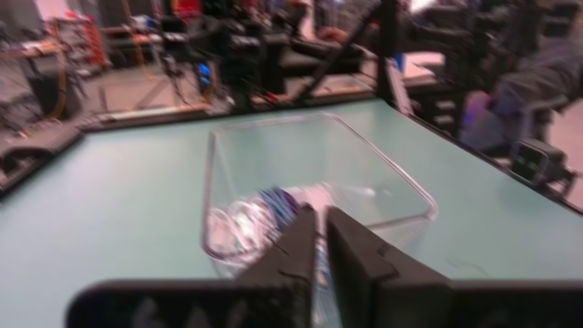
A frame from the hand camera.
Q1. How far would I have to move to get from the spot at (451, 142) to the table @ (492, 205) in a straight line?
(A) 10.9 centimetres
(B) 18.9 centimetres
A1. B

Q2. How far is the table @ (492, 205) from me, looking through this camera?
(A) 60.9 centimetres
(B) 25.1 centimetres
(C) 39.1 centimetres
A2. C

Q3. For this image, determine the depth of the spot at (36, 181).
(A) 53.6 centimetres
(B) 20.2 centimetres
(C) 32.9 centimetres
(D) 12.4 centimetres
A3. A

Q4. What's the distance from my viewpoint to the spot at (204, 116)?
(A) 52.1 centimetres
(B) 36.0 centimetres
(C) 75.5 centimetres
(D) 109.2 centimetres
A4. C

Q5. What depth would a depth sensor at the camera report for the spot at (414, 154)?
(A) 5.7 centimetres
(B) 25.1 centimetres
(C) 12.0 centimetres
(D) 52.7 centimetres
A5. D

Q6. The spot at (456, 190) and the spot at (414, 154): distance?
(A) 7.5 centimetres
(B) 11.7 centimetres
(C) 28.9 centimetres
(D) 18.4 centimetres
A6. B

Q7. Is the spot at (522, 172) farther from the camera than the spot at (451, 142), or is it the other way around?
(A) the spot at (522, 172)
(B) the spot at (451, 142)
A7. B

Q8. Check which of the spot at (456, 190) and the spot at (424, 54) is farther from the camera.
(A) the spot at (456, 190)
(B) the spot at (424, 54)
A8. B

